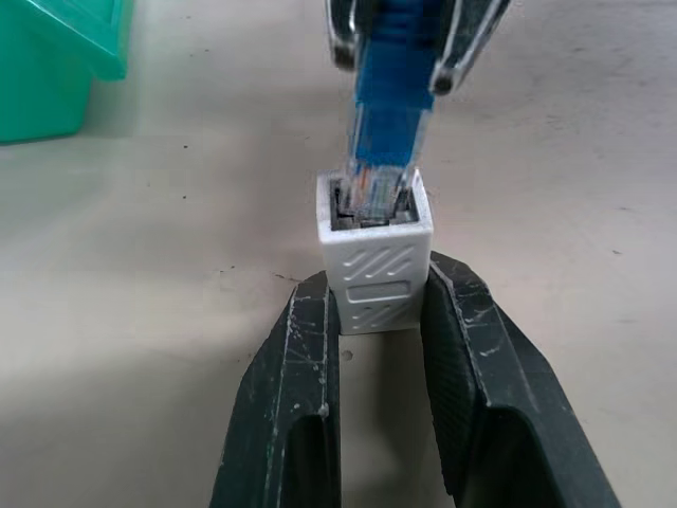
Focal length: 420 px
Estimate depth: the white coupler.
around 78 mm

